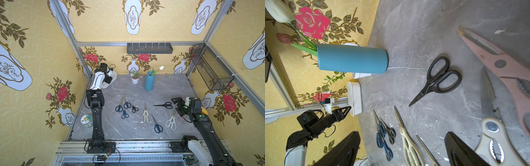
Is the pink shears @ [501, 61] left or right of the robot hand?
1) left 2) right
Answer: 2
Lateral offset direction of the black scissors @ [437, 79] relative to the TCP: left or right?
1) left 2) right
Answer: 2
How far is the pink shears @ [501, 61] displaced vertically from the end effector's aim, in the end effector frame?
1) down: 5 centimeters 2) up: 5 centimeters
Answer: 2
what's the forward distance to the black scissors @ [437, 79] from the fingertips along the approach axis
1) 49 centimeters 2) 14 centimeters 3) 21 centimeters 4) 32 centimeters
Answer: 2
